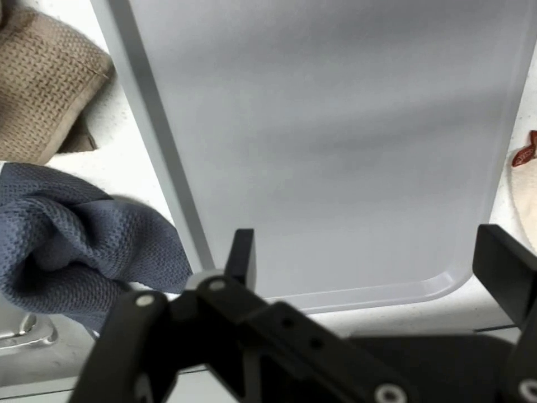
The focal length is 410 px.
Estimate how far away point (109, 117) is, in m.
0.332
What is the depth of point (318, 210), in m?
0.397
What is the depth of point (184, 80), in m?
0.313
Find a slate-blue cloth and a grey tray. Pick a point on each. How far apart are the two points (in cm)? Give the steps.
Slate-blue cloth: at (77, 241), depth ≈ 35.8 cm
Grey tray: at (330, 146), depth ≈ 35.3 cm
Difference across the image ≈ 23.5 cm
Depth difference = 35.8 - 35.3 = 0.5 cm
Total distance = sqrt(difference across the image^2 + depth difference^2) = sqrt(23.5^2 + 0.5^2) = 23.5 cm
